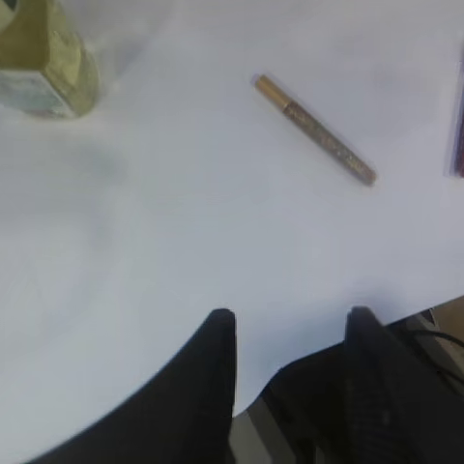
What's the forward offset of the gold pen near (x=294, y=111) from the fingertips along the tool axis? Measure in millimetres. 285 millimetres
